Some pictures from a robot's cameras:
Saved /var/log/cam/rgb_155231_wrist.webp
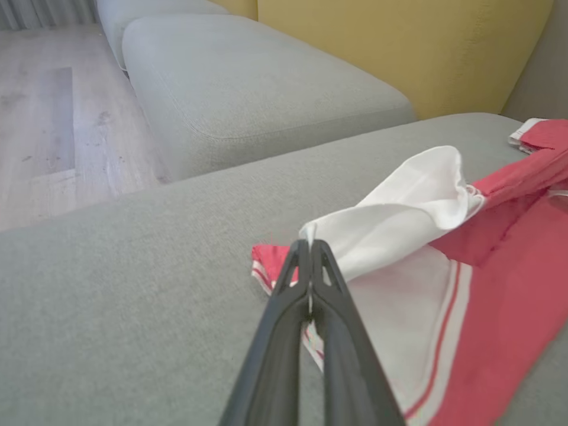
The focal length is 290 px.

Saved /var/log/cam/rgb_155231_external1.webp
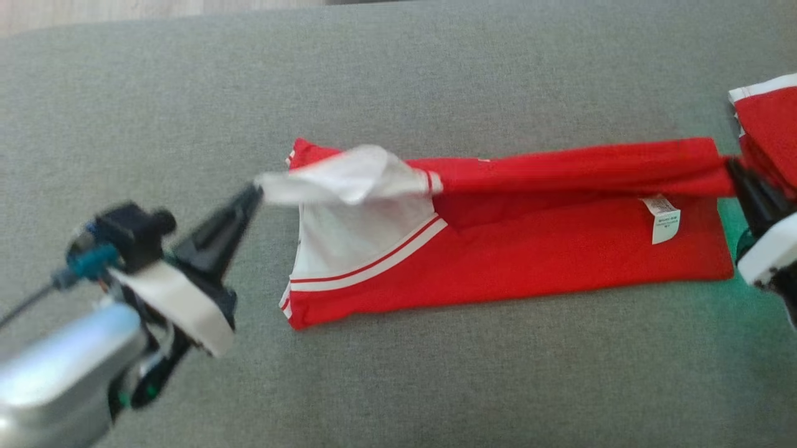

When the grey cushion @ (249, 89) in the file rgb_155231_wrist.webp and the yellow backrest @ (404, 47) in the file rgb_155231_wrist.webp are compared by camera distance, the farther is the yellow backrest.
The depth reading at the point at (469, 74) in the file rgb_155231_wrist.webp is 64.3 cm.
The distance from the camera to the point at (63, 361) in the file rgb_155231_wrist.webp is 18.3 cm.
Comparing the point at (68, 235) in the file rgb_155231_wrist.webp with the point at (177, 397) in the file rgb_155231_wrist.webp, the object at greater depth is the point at (68, 235) in the file rgb_155231_wrist.webp.
